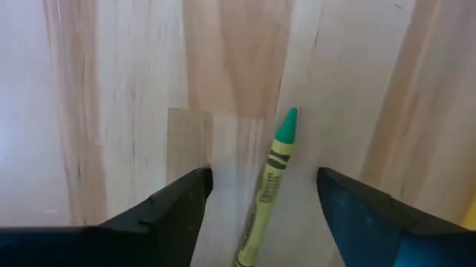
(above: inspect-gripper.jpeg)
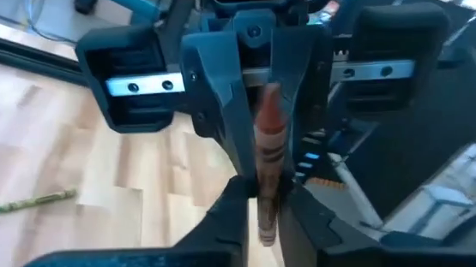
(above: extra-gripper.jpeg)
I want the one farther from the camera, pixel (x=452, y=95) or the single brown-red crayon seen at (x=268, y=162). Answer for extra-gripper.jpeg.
Pixel (x=452, y=95) is farther.
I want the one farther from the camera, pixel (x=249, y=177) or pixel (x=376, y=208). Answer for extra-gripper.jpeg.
It would be pixel (x=376, y=208).
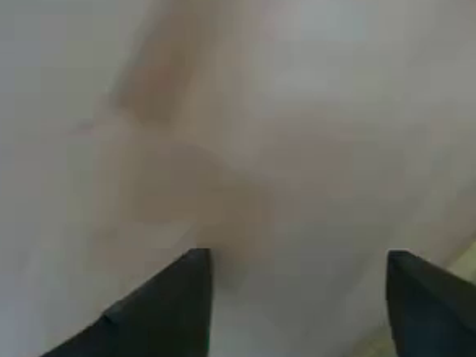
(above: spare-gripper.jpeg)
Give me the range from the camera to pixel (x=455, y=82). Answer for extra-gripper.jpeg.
218.2 cm.
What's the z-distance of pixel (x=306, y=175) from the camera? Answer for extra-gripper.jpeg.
Pixel (x=306, y=175) sits about 94.5 cm away.
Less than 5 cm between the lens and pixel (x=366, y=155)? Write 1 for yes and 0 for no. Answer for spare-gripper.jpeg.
0
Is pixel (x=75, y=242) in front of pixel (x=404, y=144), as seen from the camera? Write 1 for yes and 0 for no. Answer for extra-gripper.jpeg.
1
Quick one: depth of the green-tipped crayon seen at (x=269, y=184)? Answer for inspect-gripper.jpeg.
9.9 cm from the camera.
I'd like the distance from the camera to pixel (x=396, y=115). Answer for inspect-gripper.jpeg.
Roughly 9.4 cm.
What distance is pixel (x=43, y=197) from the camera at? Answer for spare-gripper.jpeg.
That's 10.2 cm.
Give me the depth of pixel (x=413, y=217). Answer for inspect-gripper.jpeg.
It's roughly 6.3 cm from the lens.
